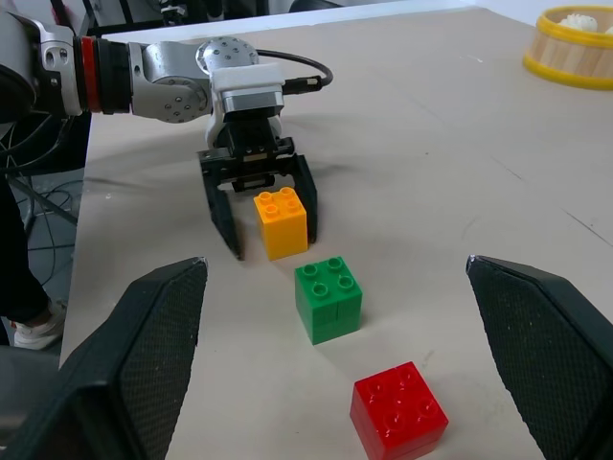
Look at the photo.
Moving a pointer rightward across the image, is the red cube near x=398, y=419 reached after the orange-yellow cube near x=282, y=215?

Yes.

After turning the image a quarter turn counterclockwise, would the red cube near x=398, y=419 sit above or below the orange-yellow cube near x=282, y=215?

Above.

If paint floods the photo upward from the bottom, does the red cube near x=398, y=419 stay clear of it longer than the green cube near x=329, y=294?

No.

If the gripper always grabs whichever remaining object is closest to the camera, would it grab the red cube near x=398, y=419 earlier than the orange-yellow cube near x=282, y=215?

Yes.

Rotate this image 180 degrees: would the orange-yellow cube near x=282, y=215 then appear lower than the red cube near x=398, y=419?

Yes.

